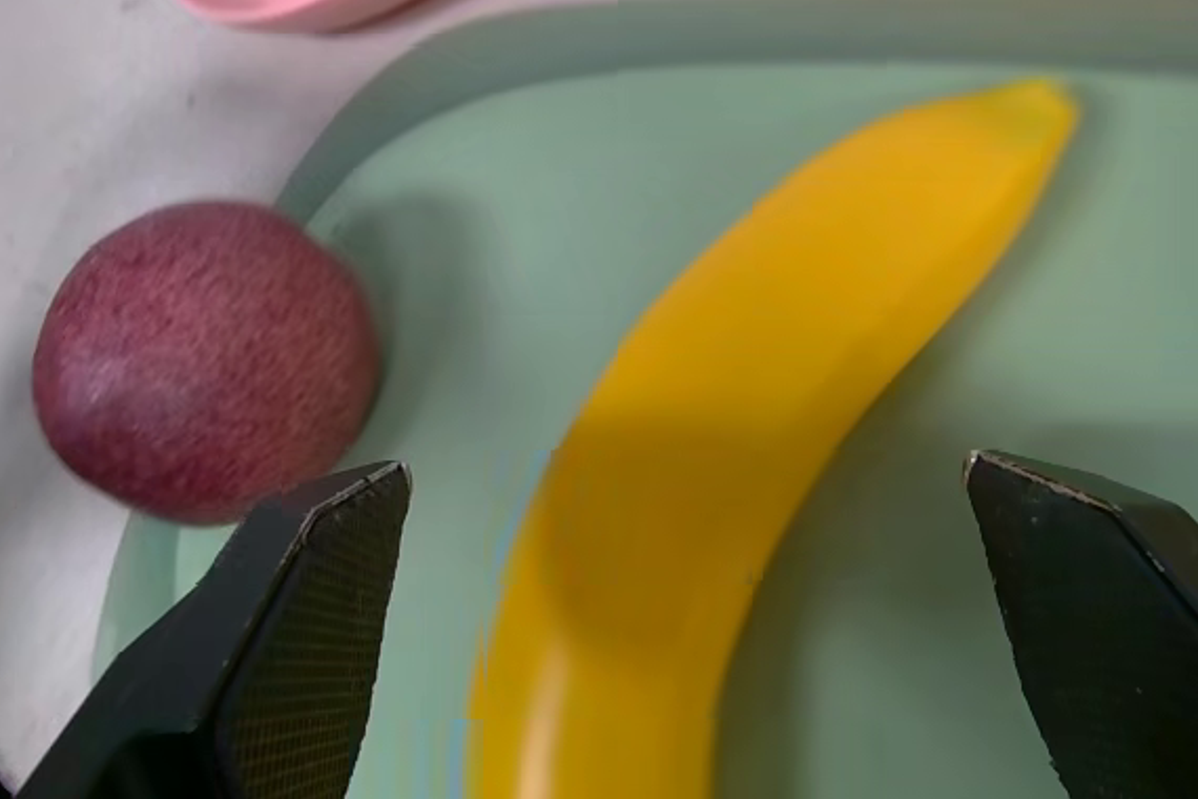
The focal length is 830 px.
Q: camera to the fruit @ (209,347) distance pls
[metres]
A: 0.146
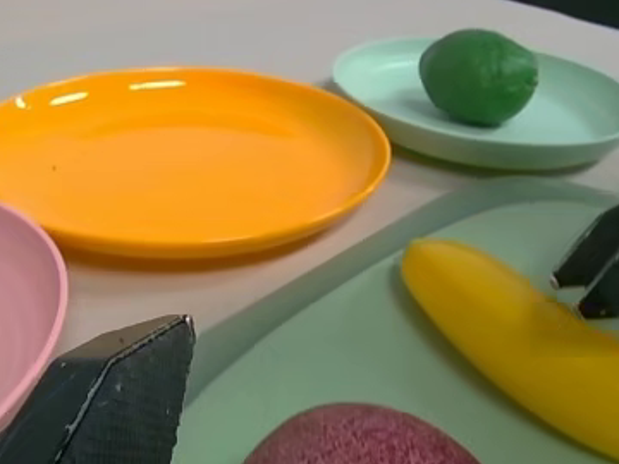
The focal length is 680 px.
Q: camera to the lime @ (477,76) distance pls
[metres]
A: 0.393
